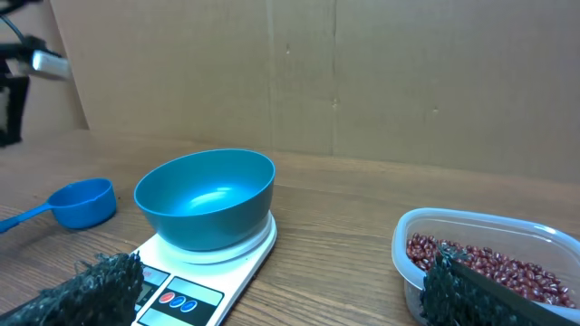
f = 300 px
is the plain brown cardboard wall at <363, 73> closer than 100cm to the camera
yes

